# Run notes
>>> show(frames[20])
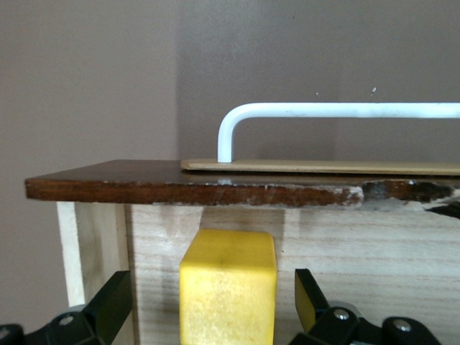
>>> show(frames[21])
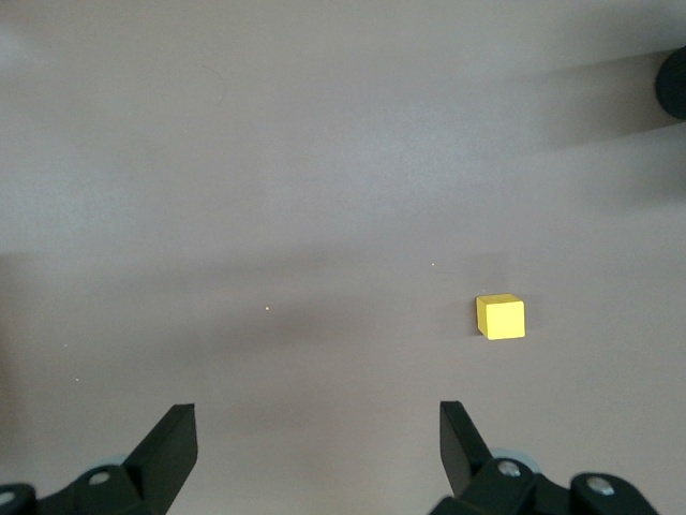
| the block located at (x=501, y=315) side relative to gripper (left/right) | Right |
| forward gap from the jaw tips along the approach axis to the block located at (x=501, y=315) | 379 mm |
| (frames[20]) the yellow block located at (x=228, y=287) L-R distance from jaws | Right 9 mm |
